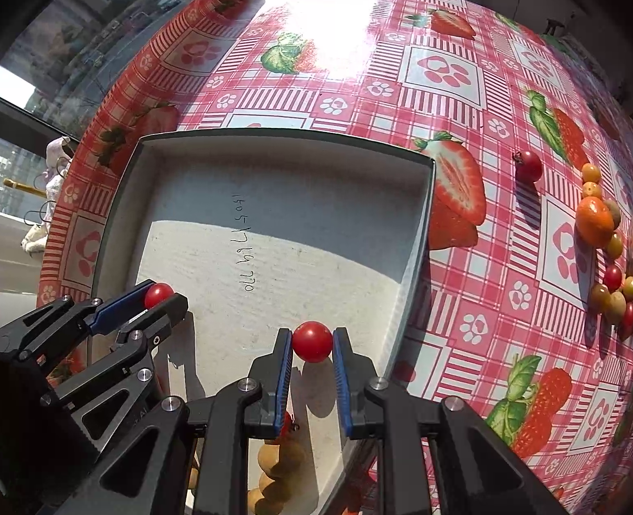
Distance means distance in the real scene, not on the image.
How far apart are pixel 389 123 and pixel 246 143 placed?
98mm

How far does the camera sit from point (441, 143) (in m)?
0.144

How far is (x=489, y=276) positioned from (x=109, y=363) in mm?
207

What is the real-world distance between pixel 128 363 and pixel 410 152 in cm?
16.4

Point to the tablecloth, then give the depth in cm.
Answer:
(459, 281), 13.0 cm

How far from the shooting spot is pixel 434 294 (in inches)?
5.19

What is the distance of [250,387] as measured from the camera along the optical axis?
0.072 metres

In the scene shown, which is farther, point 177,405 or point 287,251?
point 287,251

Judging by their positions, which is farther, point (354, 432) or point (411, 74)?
point (411, 74)

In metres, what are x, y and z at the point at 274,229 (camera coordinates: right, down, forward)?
(-0.025, -0.017, 0.149)

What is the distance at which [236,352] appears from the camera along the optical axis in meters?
0.142

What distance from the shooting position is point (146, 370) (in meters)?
0.079

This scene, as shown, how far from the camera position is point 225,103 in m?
0.183

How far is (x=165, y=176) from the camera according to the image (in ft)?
0.575

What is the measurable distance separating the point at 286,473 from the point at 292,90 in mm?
269

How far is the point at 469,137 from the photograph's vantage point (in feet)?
0.465

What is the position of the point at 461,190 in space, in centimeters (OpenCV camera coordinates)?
(9.2, -4.4, 13.8)

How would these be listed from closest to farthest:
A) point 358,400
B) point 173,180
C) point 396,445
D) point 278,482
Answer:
point 396,445, point 358,400, point 278,482, point 173,180
